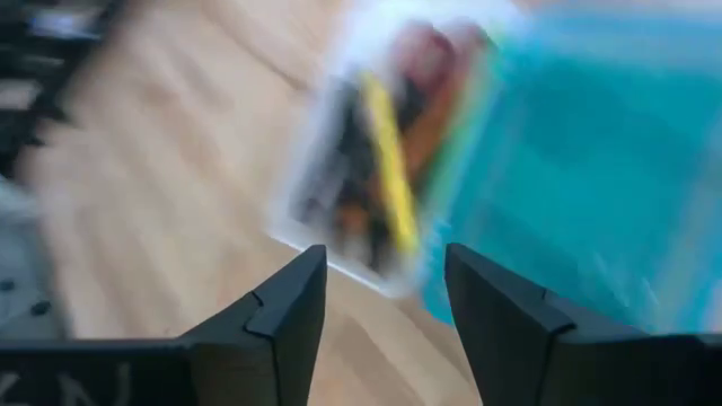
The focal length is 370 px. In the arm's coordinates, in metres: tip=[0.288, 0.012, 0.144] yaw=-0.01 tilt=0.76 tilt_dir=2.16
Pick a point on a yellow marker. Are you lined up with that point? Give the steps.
Yellow marker: at (379, 105)
Spot straight below the gripper: (484, 281)
Offset right in the image ~ -0.071 m
Offset up in the image ~ 0.140 m
Image right, in the arm's axes = (cos(yaw), sin(yaw)) = (cos(-0.01), sin(-0.01)) = (1.000, -0.010)
Image up, in the arm's axes = (-sin(yaw), cos(yaw)) = (0.010, 1.000)
Move = offset right * image right + offset up * image up = -0.071 * (1.000, -0.010) + 0.140 * (0.010, 1.000) = (-0.070, 0.141) m
Target = tip + move = (0.288, 0.012) + (-0.070, 0.141) = (0.218, 0.153) m
Distance to move = sqrt((-0.070)**2 + 0.141**2) = 0.157 m
Lined up (within 0.02 m)? 0.157 >= 0.02, so no
